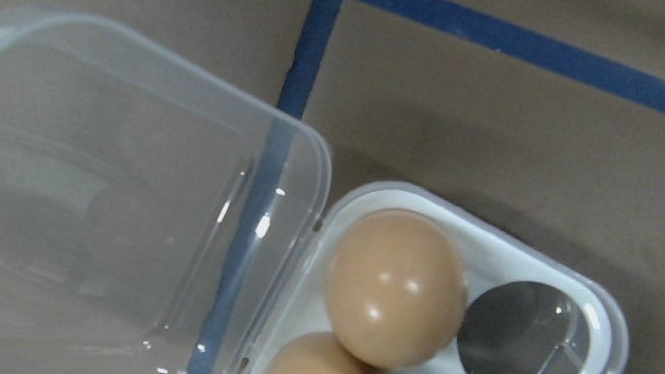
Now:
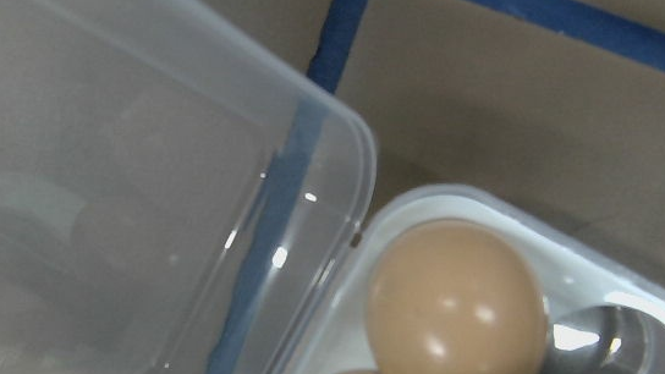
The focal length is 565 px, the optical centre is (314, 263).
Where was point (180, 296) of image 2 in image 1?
[178, 272]
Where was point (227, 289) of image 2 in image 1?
[218, 266]
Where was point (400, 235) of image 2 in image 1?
[354, 222]
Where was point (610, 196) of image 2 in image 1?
[539, 189]
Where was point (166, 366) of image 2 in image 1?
[166, 327]
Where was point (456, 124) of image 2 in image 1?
[410, 127]
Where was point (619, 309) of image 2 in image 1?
[540, 285]
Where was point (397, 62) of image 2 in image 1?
[360, 75]
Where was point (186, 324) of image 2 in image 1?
[183, 295]
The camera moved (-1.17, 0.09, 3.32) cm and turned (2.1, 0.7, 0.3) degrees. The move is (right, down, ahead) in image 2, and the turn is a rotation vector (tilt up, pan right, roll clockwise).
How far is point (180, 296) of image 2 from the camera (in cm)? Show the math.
Same point in image 1: (178, 272)
Lens distortion: small
Corrected for the turn = (178, 272) rotated by (-2.1, -0.7, -0.3) degrees = (171, 294)
Shift in x = 171 - 180 = -9 px, too small to triangulate
Depth ≈ 18.6 cm
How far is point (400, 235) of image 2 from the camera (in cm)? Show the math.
Same point in image 1: (354, 222)
Lens distortion: small
Corrected for the turn = (354, 222) rotated by (-2.1, -0.7, -0.3) degrees = (347, 243)
Shift in x = 347 - 400 = -53 px
Pixels from centre = 347 - 314 = 33 px
Depth = (focal length * move right - pixels from centre * move ahead) / shift = (565 * (-1.17) - 33 * 3.32) / (-53) = (-661.05 - 109.56) / (-53) = -770.61 / (-53) = 14.5 cm
